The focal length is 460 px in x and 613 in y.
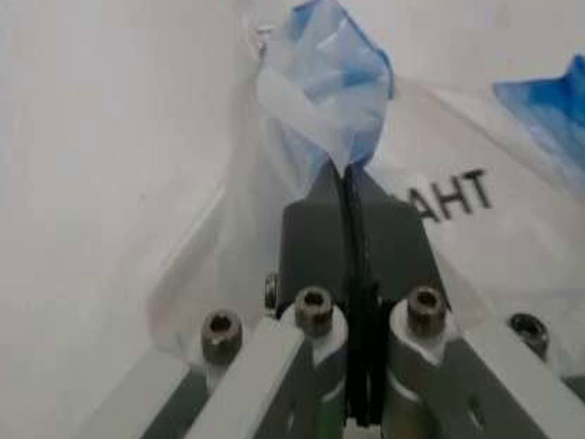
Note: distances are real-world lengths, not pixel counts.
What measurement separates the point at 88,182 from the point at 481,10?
0.454m

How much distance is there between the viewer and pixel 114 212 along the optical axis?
1.300 ft

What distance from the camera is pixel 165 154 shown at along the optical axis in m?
0.407

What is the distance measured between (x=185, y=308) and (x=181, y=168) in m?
0.095

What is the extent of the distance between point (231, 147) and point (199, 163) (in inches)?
1.26

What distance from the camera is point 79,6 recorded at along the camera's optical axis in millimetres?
367

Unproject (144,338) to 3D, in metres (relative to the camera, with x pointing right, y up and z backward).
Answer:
(-0.132, -0.079, -0.418)

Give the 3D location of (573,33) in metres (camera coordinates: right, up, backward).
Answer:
(0.380, 0.189, -0.602)

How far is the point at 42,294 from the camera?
15.03 inches

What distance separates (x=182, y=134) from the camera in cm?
41.0

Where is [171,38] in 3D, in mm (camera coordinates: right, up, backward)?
(-106, 118, -397)

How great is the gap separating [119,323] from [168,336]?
0.142ft

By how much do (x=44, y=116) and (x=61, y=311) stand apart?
0.121m

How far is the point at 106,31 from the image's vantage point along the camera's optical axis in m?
0.377

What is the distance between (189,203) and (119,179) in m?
0.062

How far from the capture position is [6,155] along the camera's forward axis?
14.18 inches

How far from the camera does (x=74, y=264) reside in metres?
0.389

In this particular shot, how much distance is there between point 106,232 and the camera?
39.6cm
